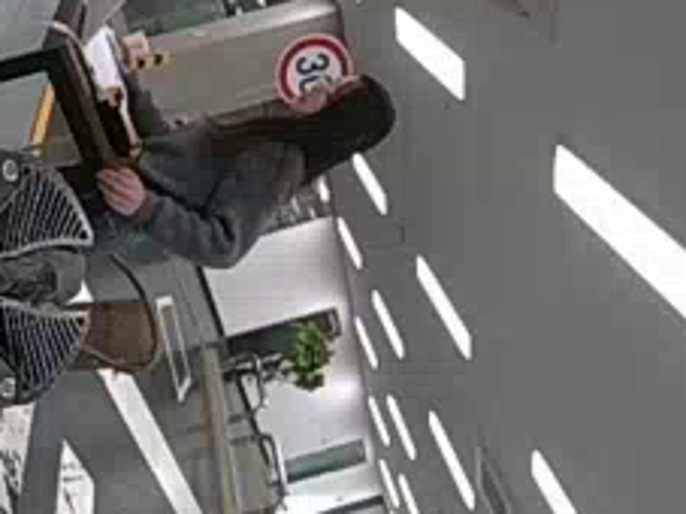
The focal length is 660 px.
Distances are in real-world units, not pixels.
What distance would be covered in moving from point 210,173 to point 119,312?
1070 mm

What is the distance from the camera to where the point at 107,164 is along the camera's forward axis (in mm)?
1318

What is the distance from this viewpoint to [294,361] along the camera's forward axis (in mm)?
9705

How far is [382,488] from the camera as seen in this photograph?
34.024 feet

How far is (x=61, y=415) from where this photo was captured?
3194mm

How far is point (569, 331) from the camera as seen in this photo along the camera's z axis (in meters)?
3.750

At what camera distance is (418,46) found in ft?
16.499

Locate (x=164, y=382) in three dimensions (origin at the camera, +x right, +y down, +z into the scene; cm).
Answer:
(-169.5, 118.6, 605.7)

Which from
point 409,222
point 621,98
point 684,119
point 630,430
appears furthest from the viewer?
point 409,222

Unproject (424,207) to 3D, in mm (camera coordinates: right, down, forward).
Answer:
(721, -450, 6069)

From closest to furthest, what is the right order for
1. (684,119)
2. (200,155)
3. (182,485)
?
(200,155)
(684,119)
(182,485)

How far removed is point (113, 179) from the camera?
4.330ft

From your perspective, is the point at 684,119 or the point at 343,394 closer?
the point at 684,119

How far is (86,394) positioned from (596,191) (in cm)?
289.9

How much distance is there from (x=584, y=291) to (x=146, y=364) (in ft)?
7.556

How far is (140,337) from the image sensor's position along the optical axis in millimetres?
2272

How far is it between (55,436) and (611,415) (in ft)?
9.229

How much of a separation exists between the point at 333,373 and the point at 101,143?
8976 millimetres

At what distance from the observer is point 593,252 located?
3.288 meters

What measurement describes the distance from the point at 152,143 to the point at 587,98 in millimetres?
2175

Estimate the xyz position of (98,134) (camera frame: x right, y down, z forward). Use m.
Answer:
(-0.506, -0.252, 1.322)

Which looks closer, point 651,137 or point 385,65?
point 651,137

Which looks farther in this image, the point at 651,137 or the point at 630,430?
the point at 630,430
